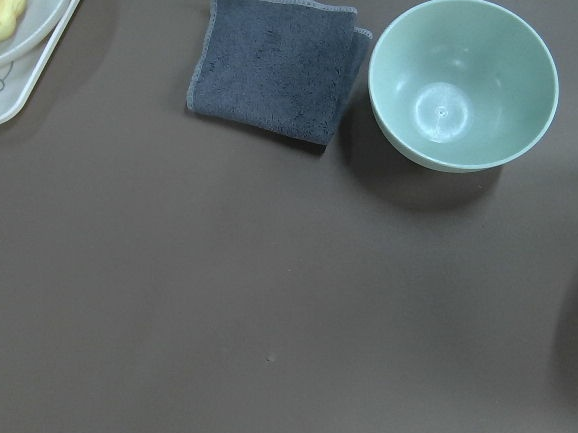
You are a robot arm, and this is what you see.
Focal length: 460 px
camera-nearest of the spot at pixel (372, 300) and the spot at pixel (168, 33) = The spot at pixel (372, 300)
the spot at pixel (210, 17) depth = 40 cm
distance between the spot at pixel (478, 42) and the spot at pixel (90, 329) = 37 cm
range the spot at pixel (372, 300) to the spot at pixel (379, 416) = 8 cm
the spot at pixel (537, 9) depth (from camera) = 40 cm
